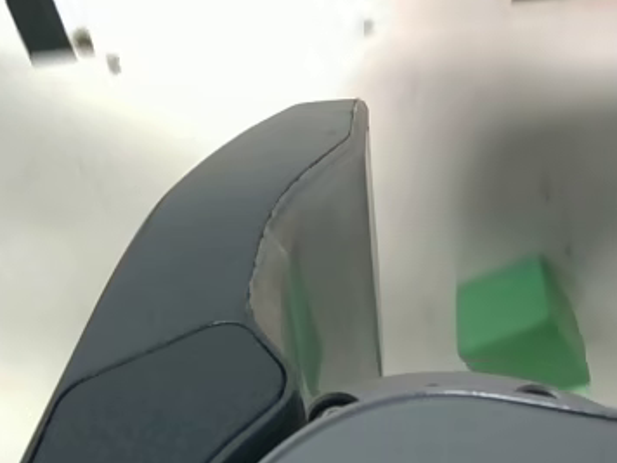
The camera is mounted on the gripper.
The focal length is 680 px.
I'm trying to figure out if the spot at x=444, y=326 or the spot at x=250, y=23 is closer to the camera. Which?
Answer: the spot at x=250, y=23
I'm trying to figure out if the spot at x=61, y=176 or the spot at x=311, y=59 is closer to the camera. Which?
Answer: the spot at x=311, y=59
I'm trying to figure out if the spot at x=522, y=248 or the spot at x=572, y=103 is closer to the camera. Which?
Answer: the spot at x=572, y=103
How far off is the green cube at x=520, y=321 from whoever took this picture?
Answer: approx. 26.7 cm
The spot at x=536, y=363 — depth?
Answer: approx. 27.3 cm
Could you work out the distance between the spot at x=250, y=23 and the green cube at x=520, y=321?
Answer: approx. 15.6 cm
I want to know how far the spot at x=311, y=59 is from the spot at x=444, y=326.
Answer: approx. 14.1 cm
